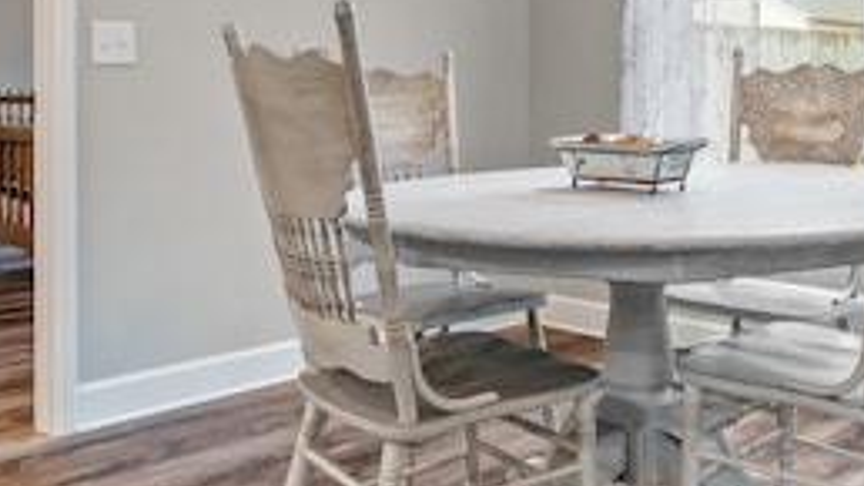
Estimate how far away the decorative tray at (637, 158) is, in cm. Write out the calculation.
Opposite edges: (552, 142), (702, 150)
True size ≈ 30.3 cm
Size in pixels = √((702 − 552)² + (150 − 142)²) = 150 px
Focal length ≈ 1000 px
Depth = focal length × true size / size in pixels = 1000 × 30.3 / 150 = 202.0 cm
